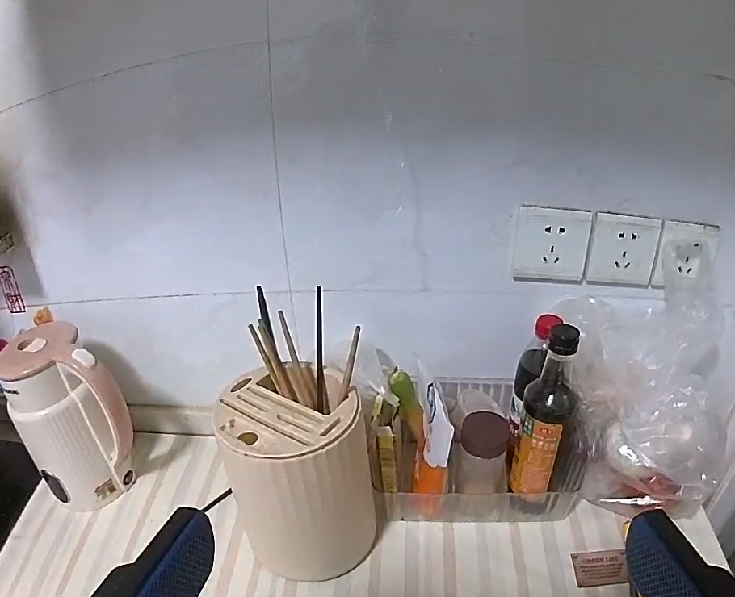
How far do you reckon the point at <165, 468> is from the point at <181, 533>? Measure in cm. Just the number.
63.9
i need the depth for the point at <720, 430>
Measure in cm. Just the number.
46.7
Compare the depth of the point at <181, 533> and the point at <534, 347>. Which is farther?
point at <534, 347>
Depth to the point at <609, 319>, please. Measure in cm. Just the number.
56.9
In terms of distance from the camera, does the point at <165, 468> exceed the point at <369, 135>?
yes
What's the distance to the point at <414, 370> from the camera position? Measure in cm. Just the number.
64.3
